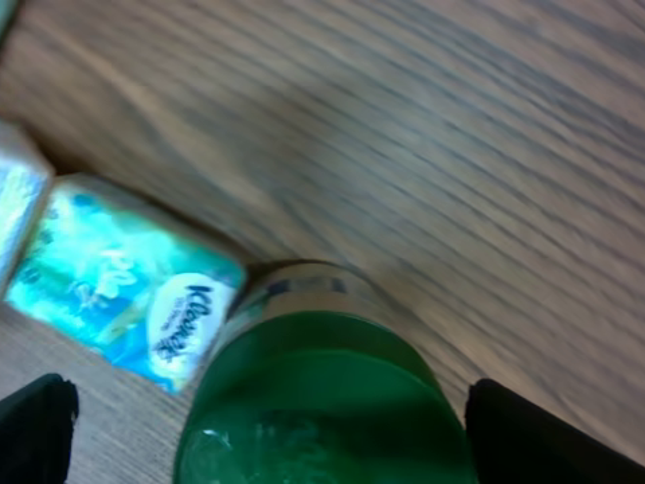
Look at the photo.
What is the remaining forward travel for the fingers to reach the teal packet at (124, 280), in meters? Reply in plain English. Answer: The forward offset of the teal packet at (124, 280) from the gripper's fingertips along the gripper's pointing direction is 0.056 m.
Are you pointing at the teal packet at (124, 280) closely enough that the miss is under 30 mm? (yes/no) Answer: No
